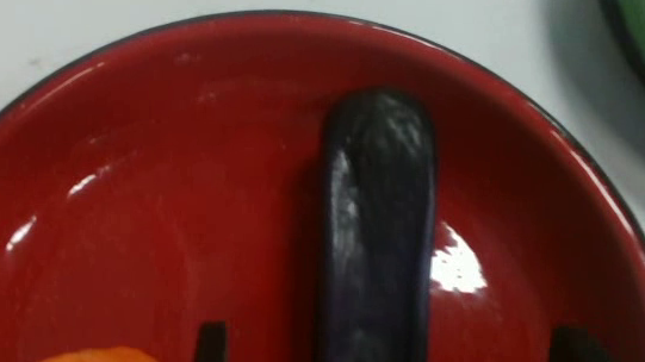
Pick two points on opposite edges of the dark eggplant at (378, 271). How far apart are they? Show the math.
Real span ≈ 3.2 cm
Edge pixels: (322, 269), (429, 273)
Apparent span = √((429 - 322)² + (273 - 269)²) = 107 px
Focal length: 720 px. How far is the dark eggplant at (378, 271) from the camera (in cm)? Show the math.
Distance from the camera = focal length · real span / apparent span = 720 · 3.2 / 107 = 21.5 cm
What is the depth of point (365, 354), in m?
0.209
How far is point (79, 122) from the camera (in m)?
0.260
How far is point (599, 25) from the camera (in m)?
0.290
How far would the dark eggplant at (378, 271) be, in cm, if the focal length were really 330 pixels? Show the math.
Distance from the camera = focal length · real span / apparent span = 330 · 3.2 / 107 = 9.9 cm
